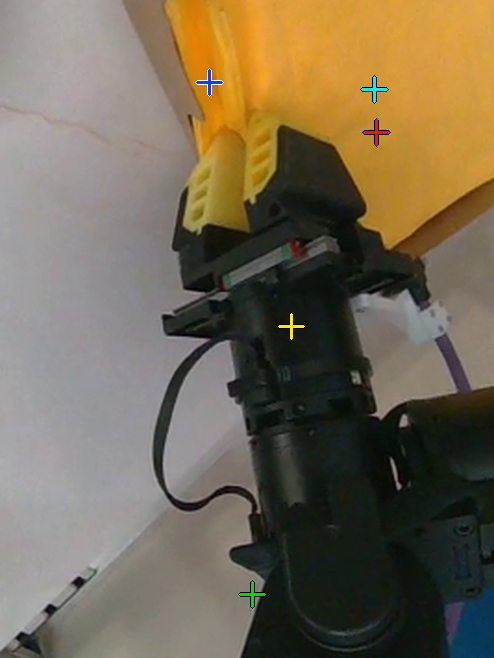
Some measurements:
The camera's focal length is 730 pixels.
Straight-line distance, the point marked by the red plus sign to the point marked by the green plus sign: 321 millimetres.
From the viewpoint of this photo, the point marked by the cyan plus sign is 389 millimetres away.
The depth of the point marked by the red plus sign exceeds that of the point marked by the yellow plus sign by 99 millimetres.
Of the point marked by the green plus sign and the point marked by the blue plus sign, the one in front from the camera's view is the point marked by the blue plus sign.
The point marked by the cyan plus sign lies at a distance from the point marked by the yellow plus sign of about 162 millimetres.
